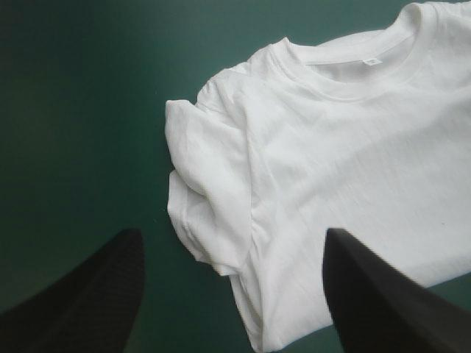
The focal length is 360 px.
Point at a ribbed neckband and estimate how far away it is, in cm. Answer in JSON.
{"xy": [416, 20], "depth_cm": 42.7}
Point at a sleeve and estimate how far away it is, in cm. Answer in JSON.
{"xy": [208, 206], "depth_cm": 35.7}
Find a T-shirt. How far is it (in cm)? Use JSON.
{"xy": [341, 132], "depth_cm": 39.2}
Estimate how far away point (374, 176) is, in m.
0.382
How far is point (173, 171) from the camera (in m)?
0.377
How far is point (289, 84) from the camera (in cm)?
39.7
